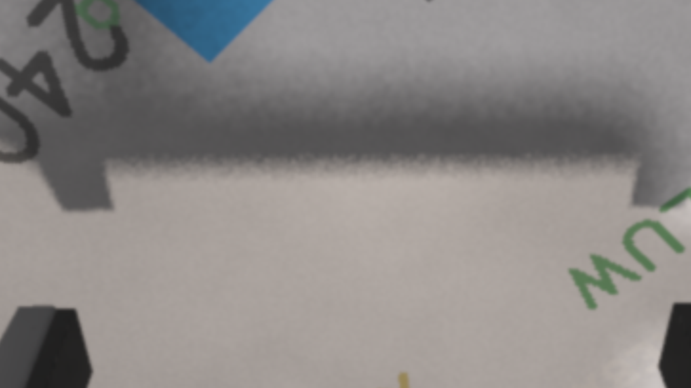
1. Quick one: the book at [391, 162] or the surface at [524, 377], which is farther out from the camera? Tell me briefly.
That's the surface at [524, 377].
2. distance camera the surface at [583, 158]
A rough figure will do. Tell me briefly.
Estimated at 122 mm.
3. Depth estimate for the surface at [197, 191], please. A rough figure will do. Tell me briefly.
Its depth is about 127 mm.
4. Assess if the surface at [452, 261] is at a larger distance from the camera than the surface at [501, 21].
yes
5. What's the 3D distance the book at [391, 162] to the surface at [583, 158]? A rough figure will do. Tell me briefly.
About 26 mm, straight-line.
